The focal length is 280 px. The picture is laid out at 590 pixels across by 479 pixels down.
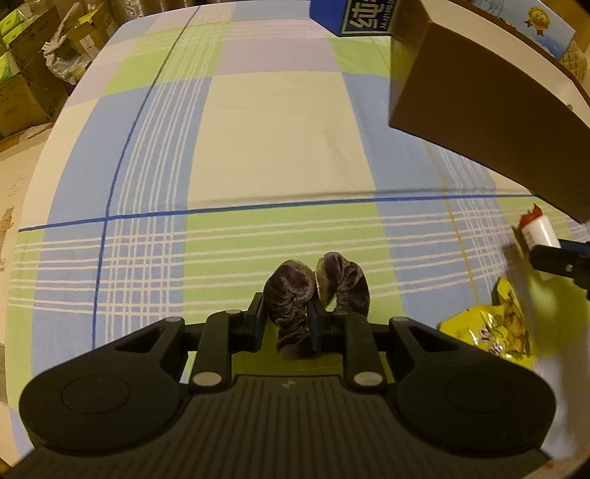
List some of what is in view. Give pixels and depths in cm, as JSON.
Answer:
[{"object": "checked cloth", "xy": [258, 129], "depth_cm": 23.2}, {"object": "velvet scrunchie", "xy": [291, 294], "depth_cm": 13.9}]

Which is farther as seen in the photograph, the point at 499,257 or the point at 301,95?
the point at 301,95

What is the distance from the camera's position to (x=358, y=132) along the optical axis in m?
0.24

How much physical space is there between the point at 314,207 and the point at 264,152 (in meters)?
0.06

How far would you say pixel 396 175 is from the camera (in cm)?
22.0

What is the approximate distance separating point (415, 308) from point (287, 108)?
8.19 inches

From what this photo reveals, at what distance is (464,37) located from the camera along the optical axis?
0.431ft

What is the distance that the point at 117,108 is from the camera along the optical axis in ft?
0.79

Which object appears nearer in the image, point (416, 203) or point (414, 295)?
point (414, 295)

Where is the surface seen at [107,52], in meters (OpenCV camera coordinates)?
(-0.297, -0.298, 0.301)

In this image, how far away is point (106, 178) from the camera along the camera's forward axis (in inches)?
8.04

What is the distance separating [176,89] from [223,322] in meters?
0.27

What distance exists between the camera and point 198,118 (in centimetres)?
23.6

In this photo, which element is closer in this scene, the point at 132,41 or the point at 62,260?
the point at 62,260

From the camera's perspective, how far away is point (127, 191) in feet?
0.66

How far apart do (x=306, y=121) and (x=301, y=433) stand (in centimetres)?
24.2

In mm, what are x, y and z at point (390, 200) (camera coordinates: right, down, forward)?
(82, -27, 210)

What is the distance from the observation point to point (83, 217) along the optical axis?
7.39 inches
